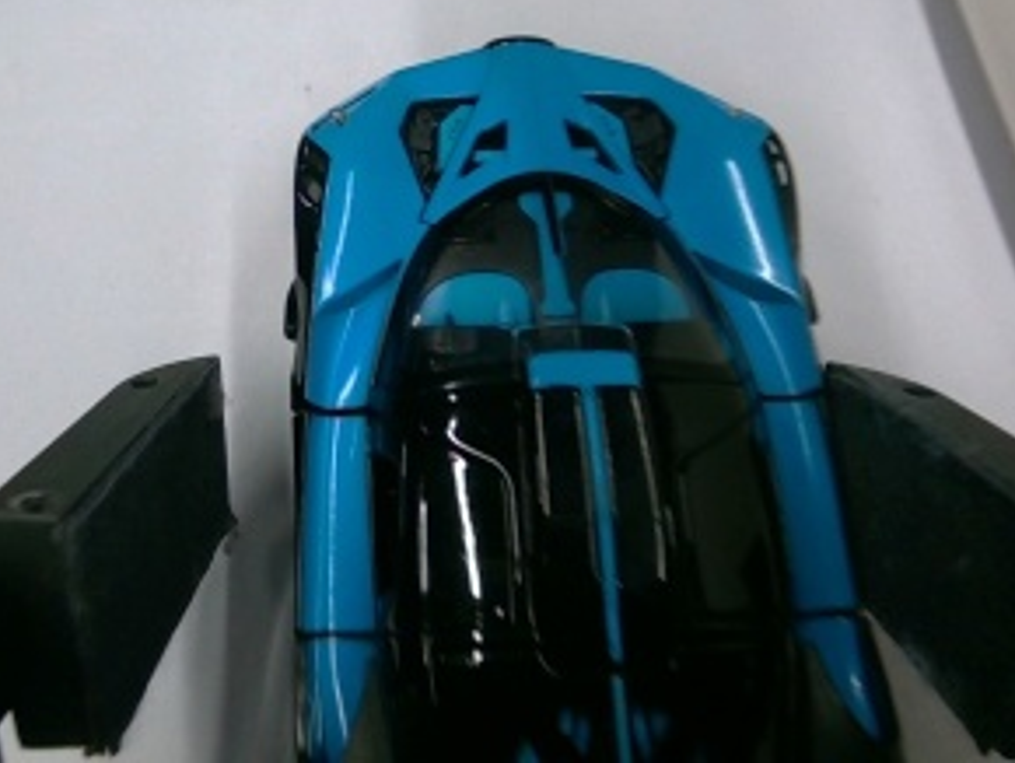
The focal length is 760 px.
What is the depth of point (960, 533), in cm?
6.5
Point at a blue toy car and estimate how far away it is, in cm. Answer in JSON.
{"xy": [579, 596], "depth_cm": 6.4}
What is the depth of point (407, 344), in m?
0.090
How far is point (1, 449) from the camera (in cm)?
11.0
